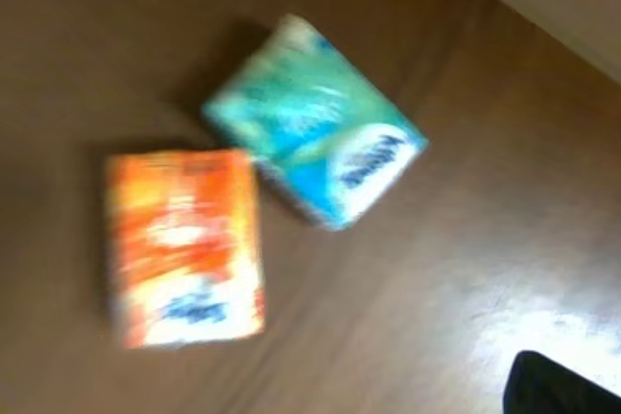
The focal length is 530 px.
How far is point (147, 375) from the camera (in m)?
0.23
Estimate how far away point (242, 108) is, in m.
0.22
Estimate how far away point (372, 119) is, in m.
0.22
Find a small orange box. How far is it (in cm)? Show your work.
Location: (183, 194)
Edge pixels: (178, 152), (191, 341)
Apparent span = √((191 − 178)² + (341 − 152)²) = 189 px
Physical span ≈ 7.2 cm
Depth = focal length × physical span ÷ apparent span = 530 × 7.2 ÷ 189 = 20.2 cm
